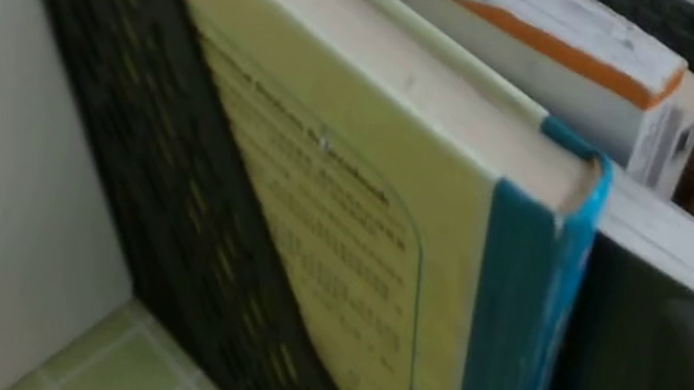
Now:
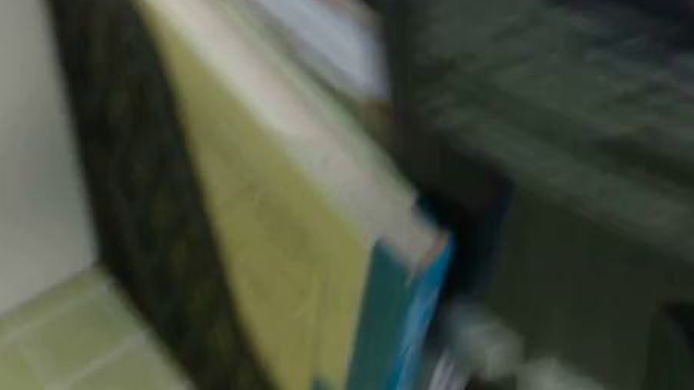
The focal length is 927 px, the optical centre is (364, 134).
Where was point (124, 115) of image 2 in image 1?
[141, 92]
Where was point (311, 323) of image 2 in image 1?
[404, 322]
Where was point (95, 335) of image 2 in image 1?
[136, 382]
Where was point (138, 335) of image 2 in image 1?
[186, 378]
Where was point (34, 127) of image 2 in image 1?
[39, 132]
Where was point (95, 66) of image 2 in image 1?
[100, 35]
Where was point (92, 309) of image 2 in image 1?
[130, 352]
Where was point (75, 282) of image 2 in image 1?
[109, 322]
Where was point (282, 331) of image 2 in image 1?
[364, 341]
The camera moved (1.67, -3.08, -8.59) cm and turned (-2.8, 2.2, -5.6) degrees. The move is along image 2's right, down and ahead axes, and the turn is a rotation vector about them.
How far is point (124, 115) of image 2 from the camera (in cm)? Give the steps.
In image 1: (141, 92)
Lens distortion: small
Without the rotation = (141, 92) rotated by (2.8, -2.2, 5.6) degrees = (110, 22)
Parallax in y = 22 − 115 = -93 px
Pixels from centre = 22 − 134 = -112 px
Depth = (focal length × move down − pixels from centre × move ahead) ÷ parallax = (927 × (-3.08) − (-112) × (-8.59)) ÷ (-93) = (-2855.16 − 962.08) ÷ (-93) = -3817.24 ÷ (-93) = 41.0 cm
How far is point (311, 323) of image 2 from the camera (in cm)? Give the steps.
In image 1: (404, 322)
Lens distortion: small
Without the rotation = (404, 322) rotated by (2.8, -2.2, 5.6) degrees = (352, 276)
Parallax in y = 276 − 323 = -47 px
Pixels from centre = 276 − 134 = 142 px
Depth = (focal length × move down − pixels from centre × move ahead) ÷ parallax = (927 × (-3.08) − 142 × (-8.59)) ÷ (-47) = (-2855.16 − (-1219.78)) ÷ (-47) = -1635.38 ÷ (-47) = 34.8 cm
